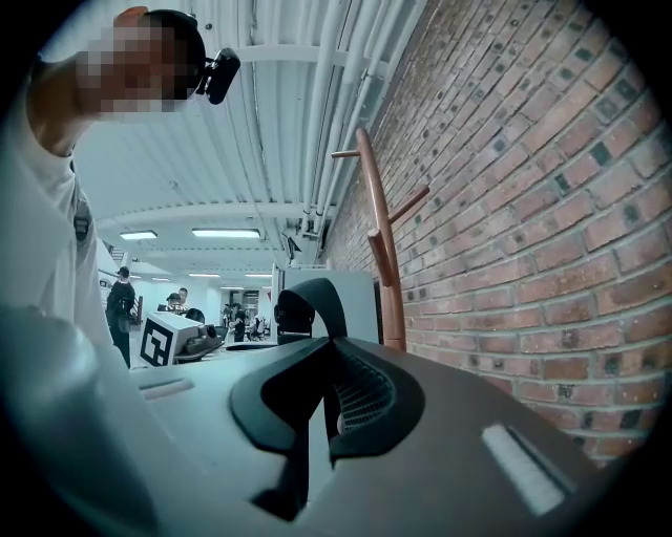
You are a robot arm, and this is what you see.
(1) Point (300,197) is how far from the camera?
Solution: Approx. 2.21 metres.
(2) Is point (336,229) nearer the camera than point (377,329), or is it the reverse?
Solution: Point (377,329).
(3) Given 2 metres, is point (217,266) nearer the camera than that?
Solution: No.
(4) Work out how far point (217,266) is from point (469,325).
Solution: Approx. 4.83 metres.
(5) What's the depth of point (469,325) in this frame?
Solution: Approx. 0.36 metres.
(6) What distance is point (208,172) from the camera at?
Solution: Approx. 1.51 metres.
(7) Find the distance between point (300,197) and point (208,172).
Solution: Approx. 1.32 metres.
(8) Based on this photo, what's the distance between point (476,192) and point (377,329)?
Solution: Approx. 0.73 metres.
